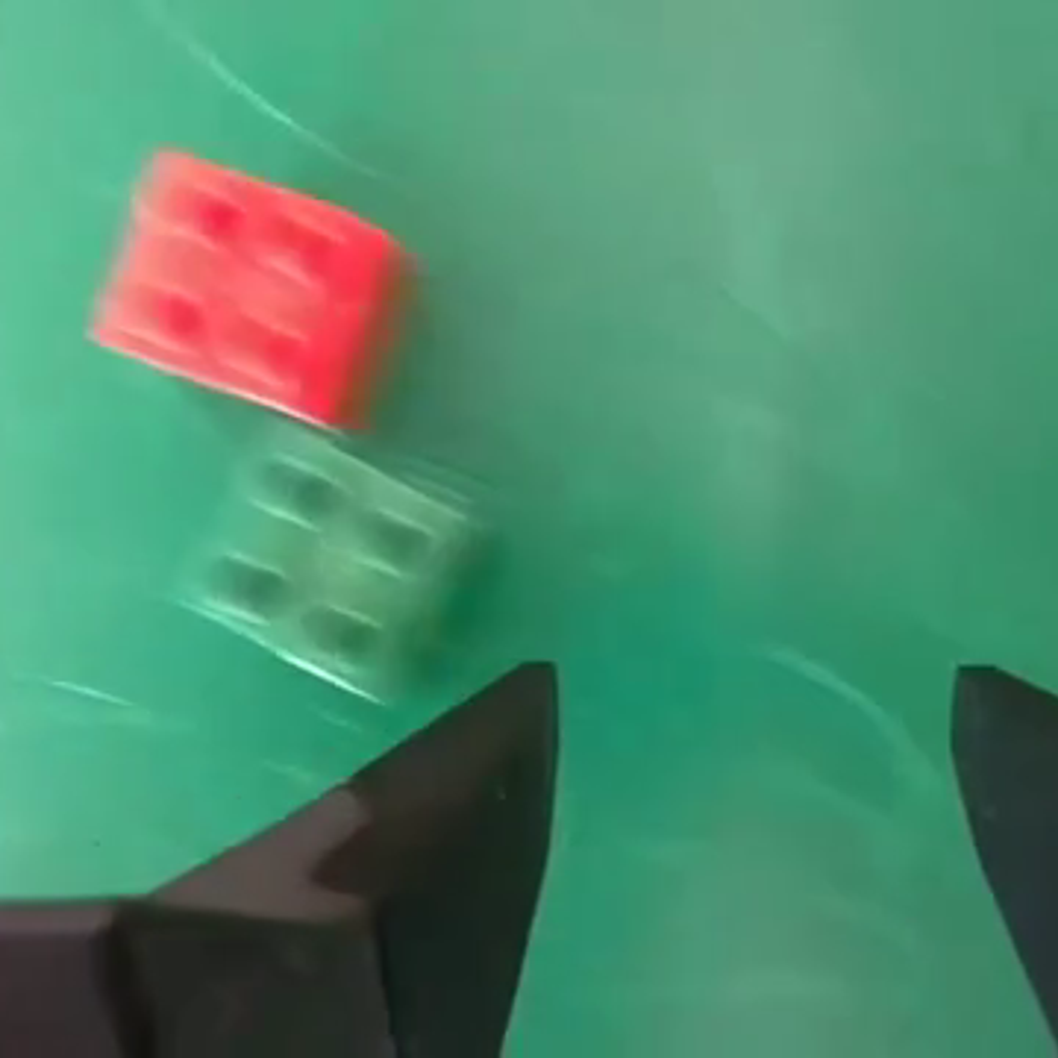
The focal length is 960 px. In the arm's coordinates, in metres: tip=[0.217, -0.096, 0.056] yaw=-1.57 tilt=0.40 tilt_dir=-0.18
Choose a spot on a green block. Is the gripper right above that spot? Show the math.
Green block: pixel (327, 577)
Going straight down, the gripper lands at: (702, 662)
Offset right in the image: about -0.062 m
Offset up in the image: about 0.015 m
Image right, in the arm's axes = (cos(yaw), sin(yaw)) = (cos(-1.57), sin(-1.57)) = (0.001, -1.000)
Image up, in the arm's axes = (-sin(yaw), cos(yaw)) = (1.000, 0.001)
Move = offset right * image right + offset up * image up = -0.062 * (0.001, -1.000) + 0.015 * (1.000, 0.001) = (0.015, 0.062) m
Goal = tip + move = (0.217, -0.096) + (0.015, 0.062) = (0.232, -0.034) m
Distance to move = sqrt(0.015^2 + 0.062^2) = 0.064 m
Lined up (within 0.02 m)? 0.064 >= 0.02, so no
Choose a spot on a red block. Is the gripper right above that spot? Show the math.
Red block: pixel (257, 280)
Going straight down, the gripper lands at: (702, 662)
Offset right in the image: about -0.073 m
Offset up in the image: about 0.061 m
Image right, in the arm's axes = (cos(yaw), sin(yaw)) = (cos(-1.57), sin(-1.57)) = (0.001, -1.000)
Image up, in the arm's axes = (-sin(yaw), cos(yaw)) = (1.000, 0.001)
Move = offset right * image right + offset up * image up = -0.073 * (0.001, -1.000) + 0.061 * (1.000, 0.001) = (0.061, 0.073) m
Goal = tip + move = (0.217, -0.096) + (0.061, 0.073) = (0.278, -0.023) m
Distance to move = sqrt(0.061^2 + 0.073^2) = 0.095 m
Lined up (within 0.02 m)? 0.095 >= 0.02, so no
